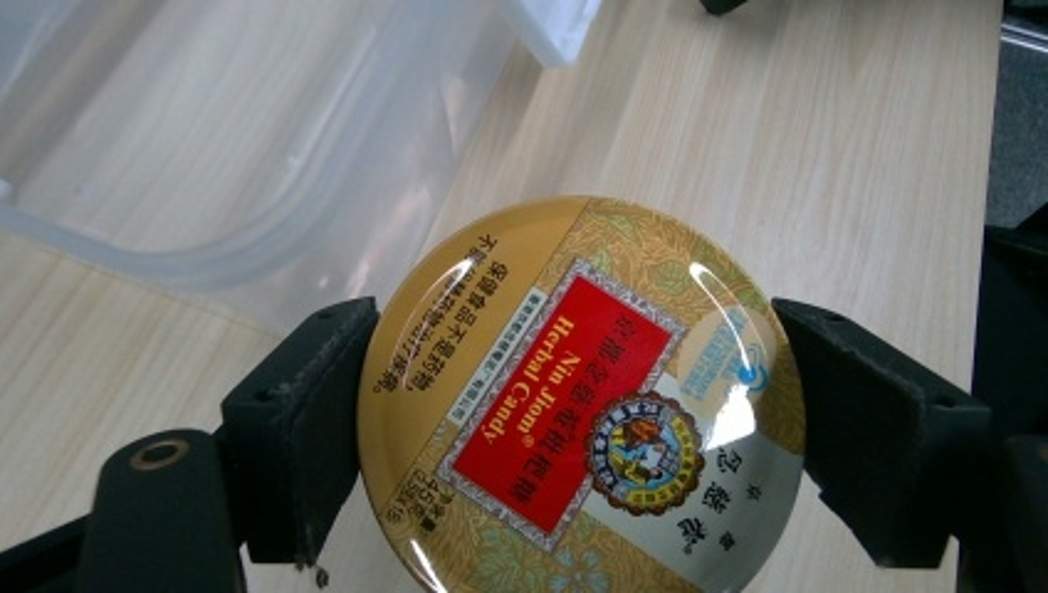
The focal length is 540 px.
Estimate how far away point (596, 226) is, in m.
0.082
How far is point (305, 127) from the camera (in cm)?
24.5
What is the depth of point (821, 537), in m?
0.193
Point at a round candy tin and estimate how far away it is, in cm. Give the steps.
Position in the image: (584, 406)
Edge pixels: (362, 394), (799, 394)
Apparent size = 799 - 362 = 437 px
Actual size: about 6.5 cm
Depth = focal length * actual size / apparent size = 540 * 6.5 / 437 = 8.0 cm
